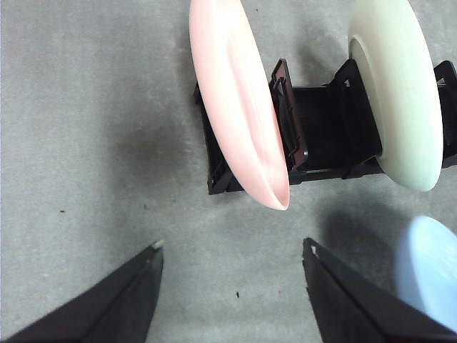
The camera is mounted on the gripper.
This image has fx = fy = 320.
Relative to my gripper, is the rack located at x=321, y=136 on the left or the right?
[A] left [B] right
B
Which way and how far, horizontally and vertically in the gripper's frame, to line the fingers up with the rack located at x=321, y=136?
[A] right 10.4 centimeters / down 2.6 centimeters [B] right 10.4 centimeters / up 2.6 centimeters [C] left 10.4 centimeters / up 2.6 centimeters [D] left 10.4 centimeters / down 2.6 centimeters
A
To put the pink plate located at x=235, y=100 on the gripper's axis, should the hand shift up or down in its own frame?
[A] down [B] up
B
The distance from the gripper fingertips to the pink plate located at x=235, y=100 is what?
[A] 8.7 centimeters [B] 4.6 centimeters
A
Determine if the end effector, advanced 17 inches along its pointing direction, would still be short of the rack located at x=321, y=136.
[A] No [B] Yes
A
